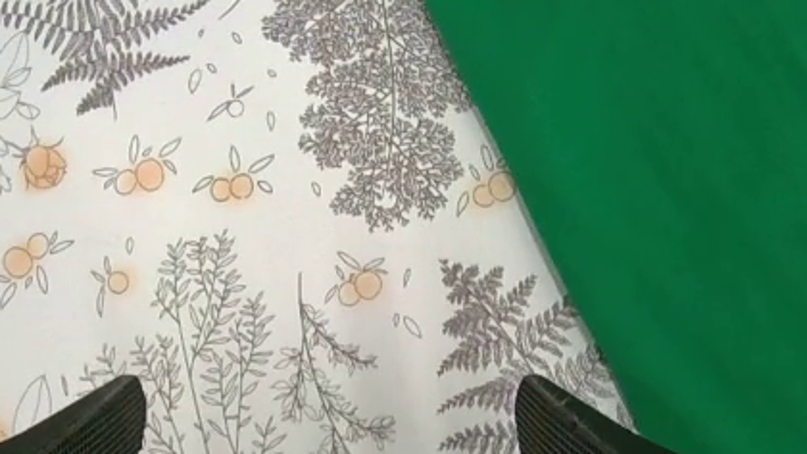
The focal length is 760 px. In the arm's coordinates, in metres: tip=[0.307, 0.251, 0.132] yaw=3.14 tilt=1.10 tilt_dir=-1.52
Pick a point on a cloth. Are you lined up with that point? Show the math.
Cloth: pixel (711, 100)
Going straight down, the gripper lands at: (366, 425)
Gap right in the image ≈ 0.124 m
Gap up in the image ≈ 0.111 m
Image right, in the arm's axes = (cos(yaw), sin(yaw)) = (cos(3.14), sin(3.14)) = (-1.000, 0.002)
Image up, in the arm's axes = (-sin(yaw), cos(yaw)) = (-0.002, -1.000)
Move = gap right × image right + gap up × image up = 0.124 × (-1.000, 0.002) + 0.111 × (-0.002, -1.000) = (-0.124, -0.111) m
New position = tip + move = (0.307, 0.251) + (-0.124, -0.111) = (0.183, 0.140) m
Distance to move = √((-0.124)² + (-0.111)²) = 0.166 m
Lined up (within 0.02 m)? 0.166 ≥ 0.02, so no
